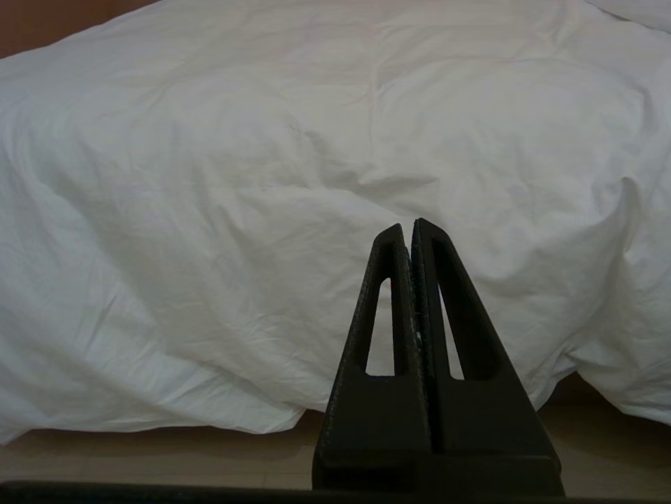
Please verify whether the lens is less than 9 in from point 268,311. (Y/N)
N.
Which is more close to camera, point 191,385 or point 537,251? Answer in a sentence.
The nearer to the camera, of point 191,385 and point 537,251, is point 537,251.
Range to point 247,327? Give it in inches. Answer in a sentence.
In this image, the depth of point 247,327 is roughly 22.3 in.
